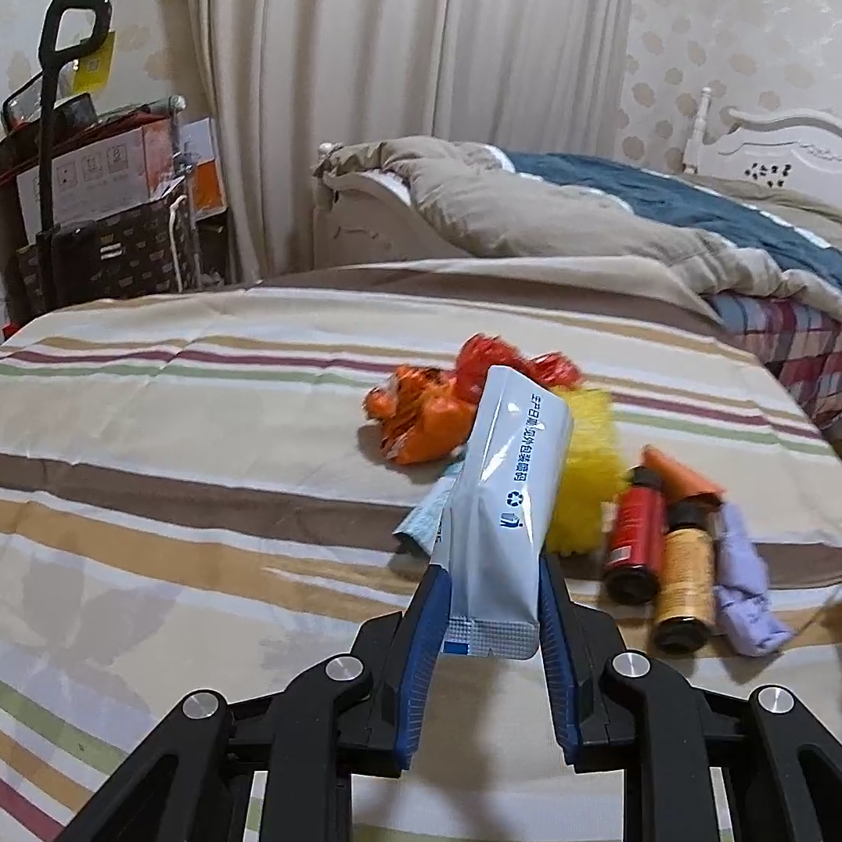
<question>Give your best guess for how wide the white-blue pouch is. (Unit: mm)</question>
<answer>approximately 28 mm</answer>
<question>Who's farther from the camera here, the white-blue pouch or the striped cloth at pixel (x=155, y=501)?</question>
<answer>the striped cloth</answer>
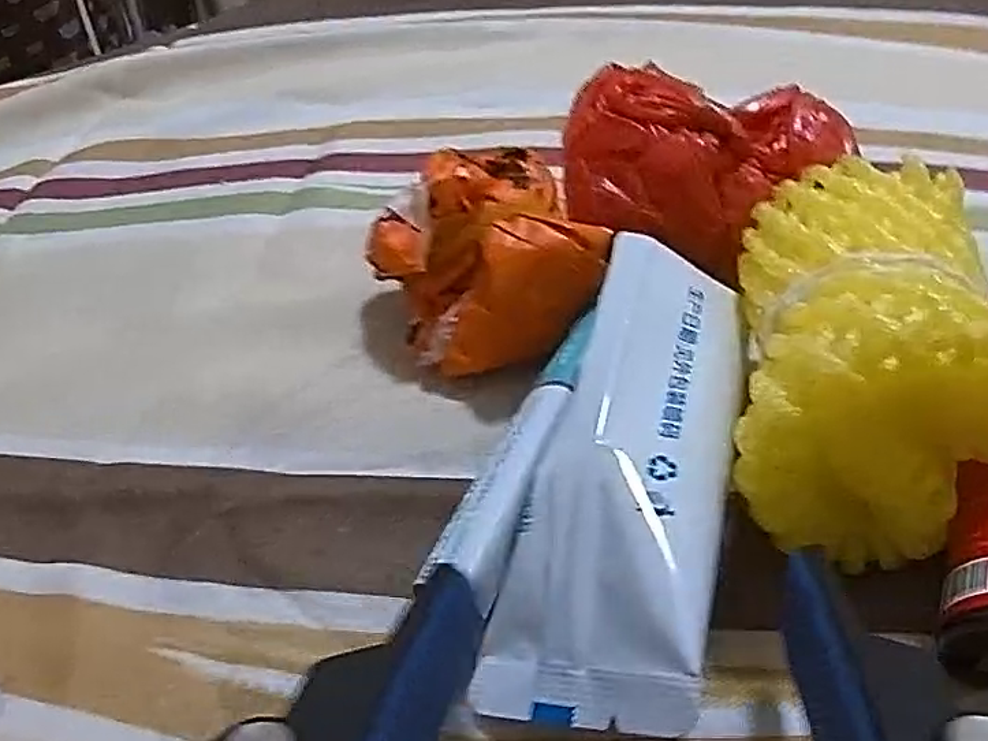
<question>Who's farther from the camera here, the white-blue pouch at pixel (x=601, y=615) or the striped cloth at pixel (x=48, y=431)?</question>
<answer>the striped cloth</answer>
